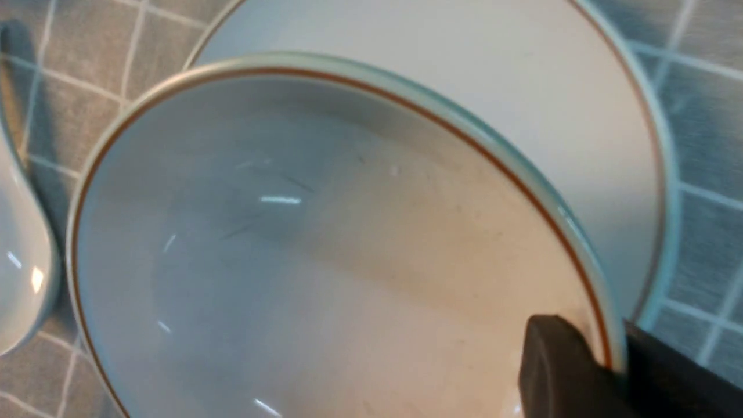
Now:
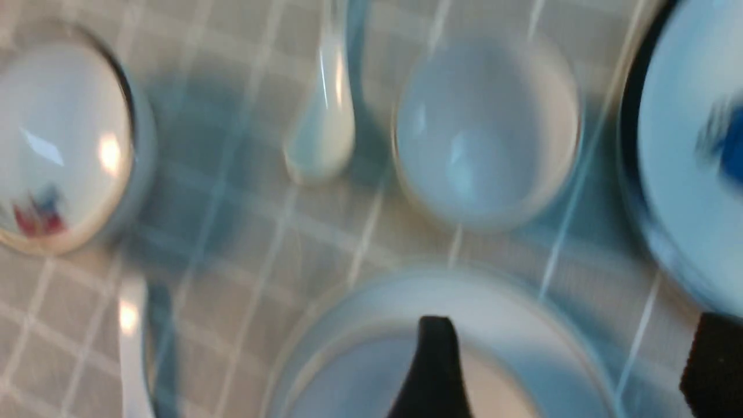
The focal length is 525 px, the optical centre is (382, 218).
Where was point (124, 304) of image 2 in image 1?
out of view
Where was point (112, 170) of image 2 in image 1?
out of view
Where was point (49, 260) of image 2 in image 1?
out of view
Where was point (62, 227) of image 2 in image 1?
out of view
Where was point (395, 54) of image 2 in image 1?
out of view
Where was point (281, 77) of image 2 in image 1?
out of view
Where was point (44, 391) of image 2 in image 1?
out of view
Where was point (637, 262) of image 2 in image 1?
out of view
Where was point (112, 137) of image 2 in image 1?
out of view
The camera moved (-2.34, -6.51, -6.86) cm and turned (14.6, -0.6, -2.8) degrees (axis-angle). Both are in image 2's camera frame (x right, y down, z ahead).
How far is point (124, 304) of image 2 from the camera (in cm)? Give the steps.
Match in image 1: out of view, so can't triangulate
Depth: about 31.4 cm
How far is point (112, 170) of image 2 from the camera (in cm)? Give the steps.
Match in image 1: out of view, so can't triangulate
Depth: about 27.8 cm
